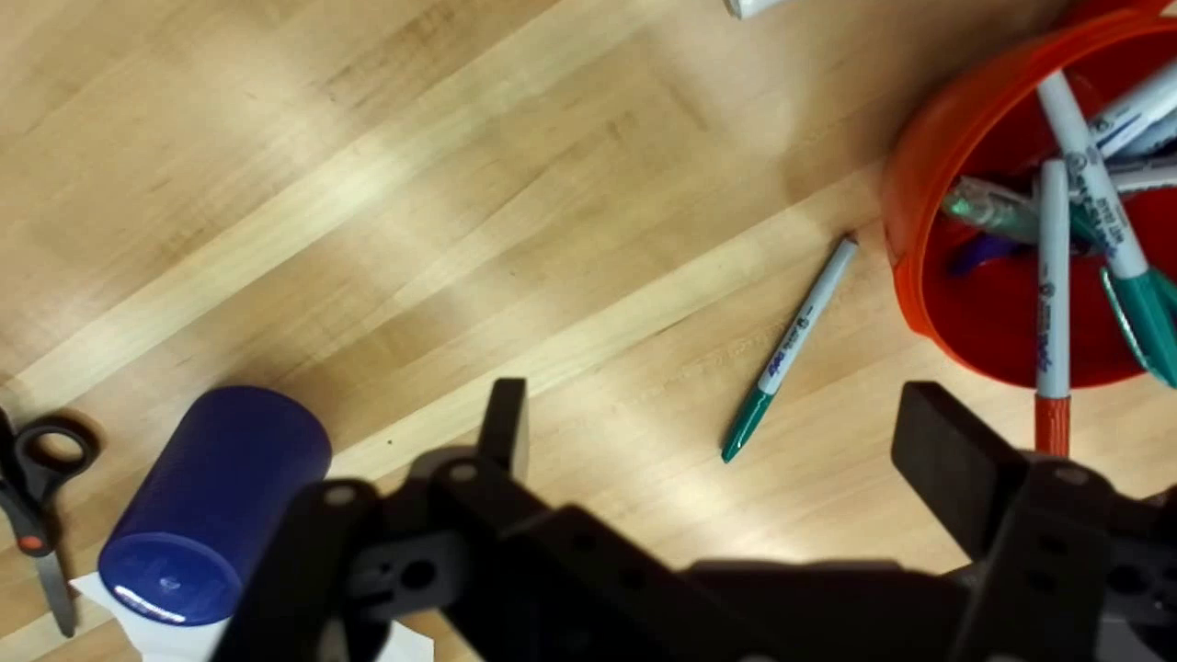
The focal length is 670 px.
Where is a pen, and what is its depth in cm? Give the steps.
Location: (758, 401)
Endpoints: (723, 459), (853, 240)
Span in the image = sqrt((853 - 723)**2 + (459 - 240)**2) = 255 px
Actual span ~ 13.6 cm
Depth = focal length * actual span / span in the image = 670 * 13.6 / 255 = 35.7 cm
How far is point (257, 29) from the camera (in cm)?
27.7
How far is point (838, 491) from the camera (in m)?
0.398
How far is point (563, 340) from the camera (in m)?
0.347
